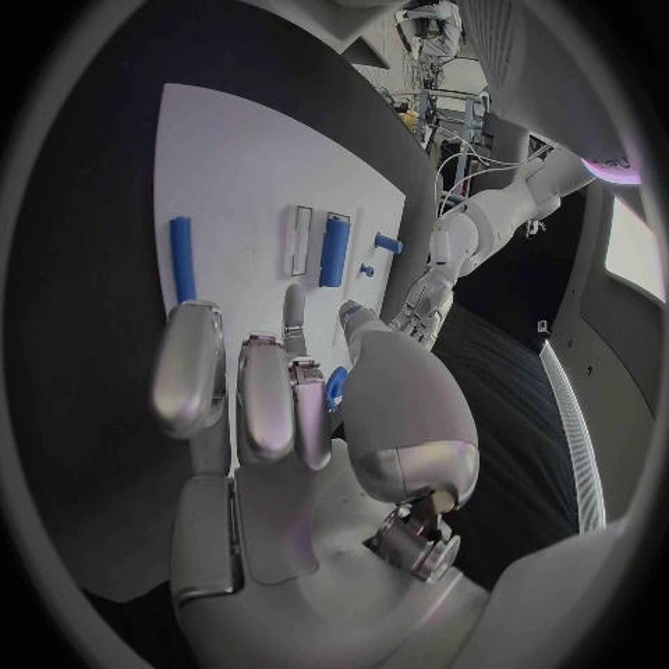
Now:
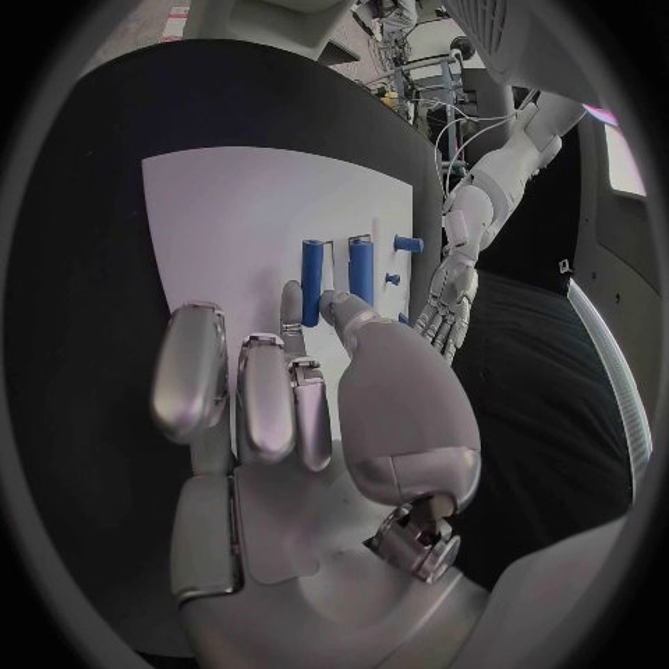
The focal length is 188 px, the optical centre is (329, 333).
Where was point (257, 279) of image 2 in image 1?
[236, 218]
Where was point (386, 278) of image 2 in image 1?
[361, 267]
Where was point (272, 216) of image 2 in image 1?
[262, 168]
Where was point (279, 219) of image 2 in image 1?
[268, 173]
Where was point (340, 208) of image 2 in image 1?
[328, 185]
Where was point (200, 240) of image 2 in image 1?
[194, 165]
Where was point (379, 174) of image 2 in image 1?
[374, 171]
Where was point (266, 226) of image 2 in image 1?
[255, 175]
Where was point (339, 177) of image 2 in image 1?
[333, 158]
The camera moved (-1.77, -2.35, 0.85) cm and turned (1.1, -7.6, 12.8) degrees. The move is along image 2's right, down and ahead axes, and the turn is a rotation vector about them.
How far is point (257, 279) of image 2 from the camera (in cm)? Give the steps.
Match in image 1: (236, 218)
Lens distortion: too large to triangulate
Estimated depth ≈ 13.5 cm
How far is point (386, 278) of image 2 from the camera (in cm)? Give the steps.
Match in image 1: (361, 267)
Lens distortion: too large to triangulate
Estimated depth ≈ 28.0 cm
